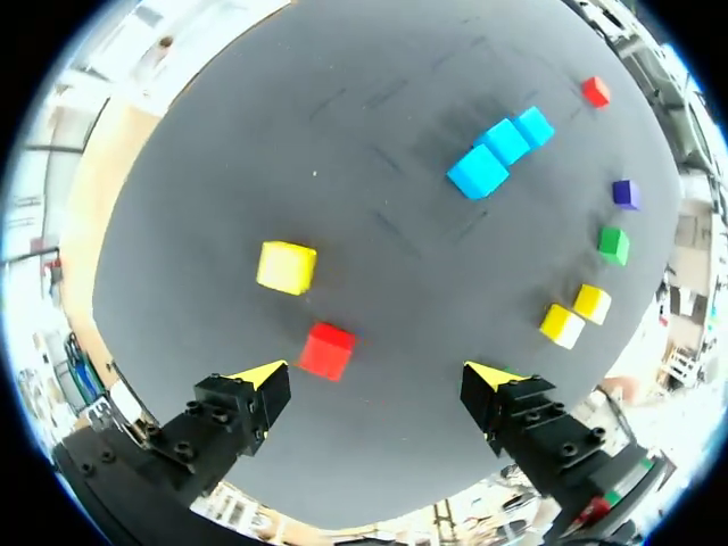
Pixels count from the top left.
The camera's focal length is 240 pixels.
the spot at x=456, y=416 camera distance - 21.2 centimeters
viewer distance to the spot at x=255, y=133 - 16.6 centimeters
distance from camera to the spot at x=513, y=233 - 18.1 centimeters
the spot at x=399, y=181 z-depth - 17.5 centimeters
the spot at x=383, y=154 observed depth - 17.1 centimeters
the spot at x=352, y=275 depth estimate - 18.8 centimeters
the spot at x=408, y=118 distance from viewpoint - 16.5 centimeters
